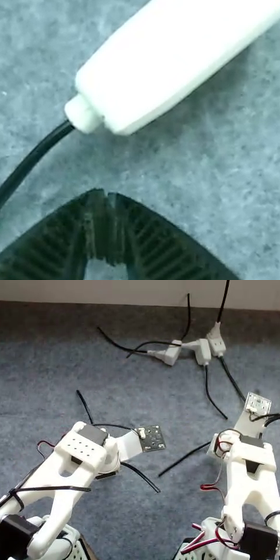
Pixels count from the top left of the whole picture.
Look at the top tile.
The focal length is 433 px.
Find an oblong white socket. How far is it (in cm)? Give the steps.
Pixel: (180, 49)
Opposite edges: (142, 9), (202, 82)
Size in the image = √((202 - 142)² + (82 - 9)²) = 94 px
Real size ≈ 2.1 cm
Depth = focal length × real size / size in the image = 433 × 2.1 / 94 = 9.7 cm
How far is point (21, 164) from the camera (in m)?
0.117
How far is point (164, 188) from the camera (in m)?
0.127
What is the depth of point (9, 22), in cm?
12.2
